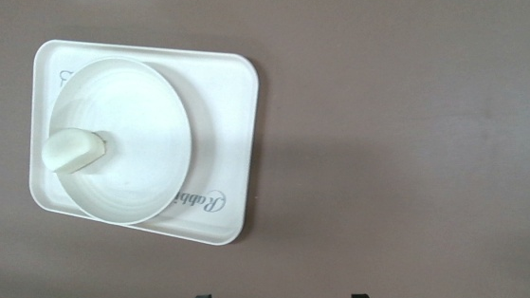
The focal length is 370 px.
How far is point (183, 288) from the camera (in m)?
0.459
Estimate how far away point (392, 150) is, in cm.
38.7
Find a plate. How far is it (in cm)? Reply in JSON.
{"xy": [117, 99], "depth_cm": 45.2}
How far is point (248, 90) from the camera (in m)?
0.413
